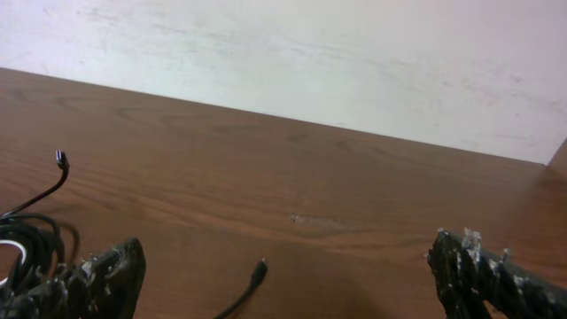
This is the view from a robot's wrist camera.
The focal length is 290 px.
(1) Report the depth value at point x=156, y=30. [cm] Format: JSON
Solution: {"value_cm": 55.6}
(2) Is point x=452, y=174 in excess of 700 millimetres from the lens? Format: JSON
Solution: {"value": false}
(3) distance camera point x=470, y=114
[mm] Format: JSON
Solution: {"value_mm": 584}
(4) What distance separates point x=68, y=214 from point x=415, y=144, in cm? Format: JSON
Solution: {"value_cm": 60.0}
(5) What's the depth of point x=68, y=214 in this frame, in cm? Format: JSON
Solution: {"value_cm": 31.2}
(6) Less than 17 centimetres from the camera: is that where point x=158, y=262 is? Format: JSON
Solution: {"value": false}
